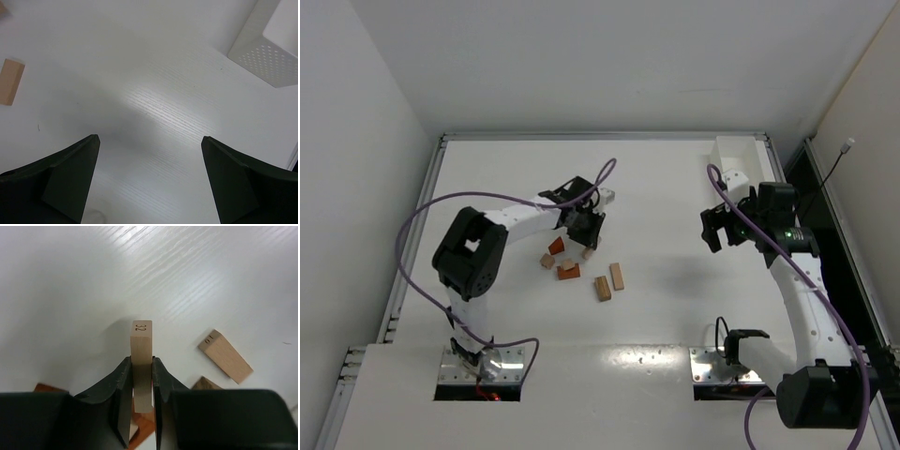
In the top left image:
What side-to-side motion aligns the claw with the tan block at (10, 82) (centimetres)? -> Estimate: 23.3 centimetres to the left.
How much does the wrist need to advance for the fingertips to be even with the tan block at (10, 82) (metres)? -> Something like 0.159 metres.
